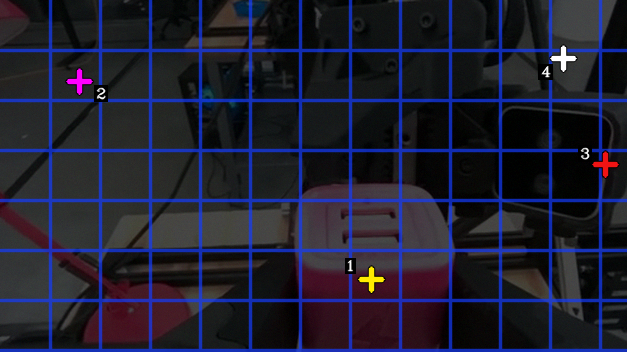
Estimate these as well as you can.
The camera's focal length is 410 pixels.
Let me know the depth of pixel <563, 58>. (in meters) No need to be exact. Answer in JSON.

{"estimate_m": 3.4}

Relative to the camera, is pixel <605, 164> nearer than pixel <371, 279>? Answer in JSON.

{"estimate": false}

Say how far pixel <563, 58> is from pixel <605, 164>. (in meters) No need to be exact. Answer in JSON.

{"estimate_m": 4.0}

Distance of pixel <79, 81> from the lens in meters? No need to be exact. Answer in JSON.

{"estimate_m": 3.8}

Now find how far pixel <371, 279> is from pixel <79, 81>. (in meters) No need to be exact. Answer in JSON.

{"estimate_m": 4.4}

